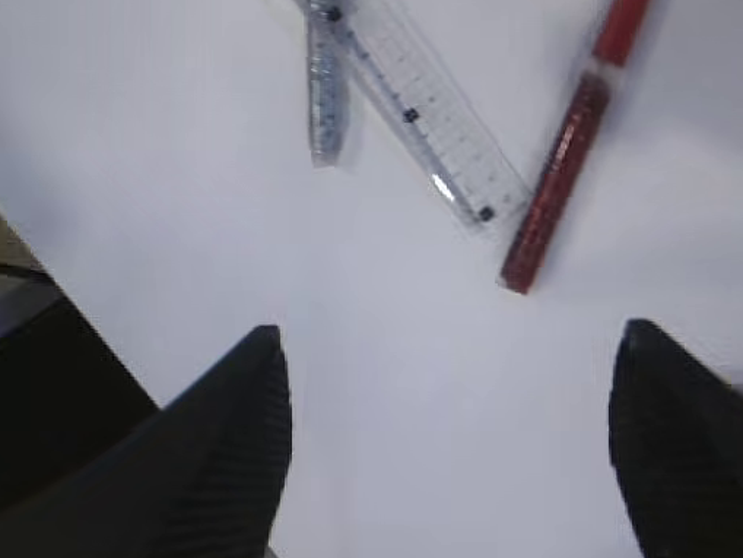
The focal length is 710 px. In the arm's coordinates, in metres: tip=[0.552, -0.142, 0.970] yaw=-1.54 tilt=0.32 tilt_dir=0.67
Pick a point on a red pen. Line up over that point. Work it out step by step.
Red pen: at (568, 155)
Spot straight below the gripper: (523, 181)
Error right in the image ≈ 0.017 m
Error up in the image ≈ 0.012 m
Image right, in the arm's axes = (cos(yaw), sin(yaw)) = (cos(-1.54), sin(-1.54)) = (0.031, -1.000)
Image up, in the arm's axes = (-sin(yaw), cos(yaw)) = (1.000, 0.031)
Move = error right × image right + error up × image up = 0.017 × (0.031, -1.000) + 0.012 × (1.000, 0.031) = (0.013, -0.017) m
New position = tip + move = (0.552, -0.142) + (0.013, -0.017) = (0.565, -0.159) m
Length of the move = √(0.013² + (-0.017)²) = 0.021 m
Lined up before the move (within 0.02 m)? 0.021 ≥ 0.02, so no
